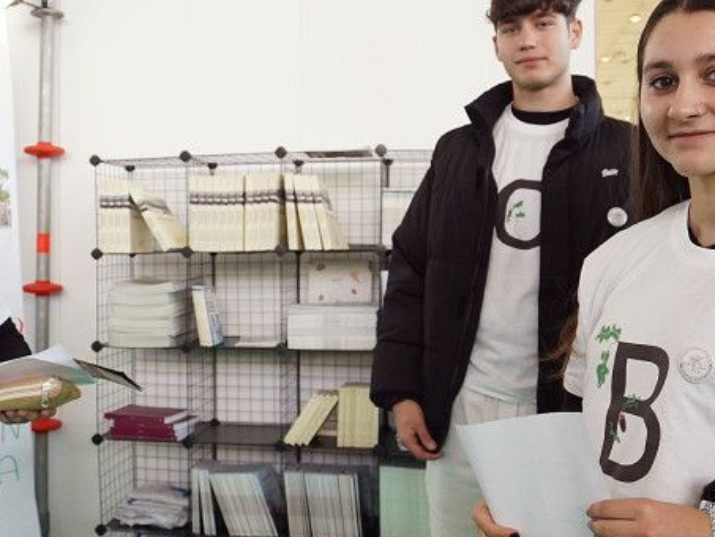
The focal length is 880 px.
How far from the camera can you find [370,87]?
11.4ft

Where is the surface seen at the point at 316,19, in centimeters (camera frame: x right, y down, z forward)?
(-17, -101, 350)

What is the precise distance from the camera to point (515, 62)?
2172 millimetres

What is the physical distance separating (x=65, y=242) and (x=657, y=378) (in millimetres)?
3103

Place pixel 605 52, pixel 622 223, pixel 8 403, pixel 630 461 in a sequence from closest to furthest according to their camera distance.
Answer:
1. pixel 630 461
2. pixel 8 403
3. pixel 622 223
4. pixel 605 52

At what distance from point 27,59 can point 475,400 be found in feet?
8.50

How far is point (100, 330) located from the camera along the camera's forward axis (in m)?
3.65

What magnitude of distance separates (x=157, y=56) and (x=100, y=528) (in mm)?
1899

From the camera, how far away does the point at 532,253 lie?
212cm

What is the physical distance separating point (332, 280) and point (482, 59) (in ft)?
3.46

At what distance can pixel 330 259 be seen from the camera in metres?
3.55

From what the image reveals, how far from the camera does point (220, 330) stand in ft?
11.5

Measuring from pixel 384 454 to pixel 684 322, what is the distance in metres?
2.39

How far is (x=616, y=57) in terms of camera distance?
1869 centimetres

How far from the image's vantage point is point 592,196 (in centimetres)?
207

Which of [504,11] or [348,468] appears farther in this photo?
[348,468]

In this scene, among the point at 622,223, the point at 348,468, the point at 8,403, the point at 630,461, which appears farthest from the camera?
the point at 348,468

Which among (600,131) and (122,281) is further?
(122,281)

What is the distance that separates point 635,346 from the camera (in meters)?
1.11

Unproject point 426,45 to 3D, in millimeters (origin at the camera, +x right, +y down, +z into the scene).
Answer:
(272, -886, 3431)

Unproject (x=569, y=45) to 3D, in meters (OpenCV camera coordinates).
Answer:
(0.53, -0.57, 2.22)

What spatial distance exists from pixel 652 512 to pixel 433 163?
5.08ft

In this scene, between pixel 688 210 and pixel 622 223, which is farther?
pixel 622 223
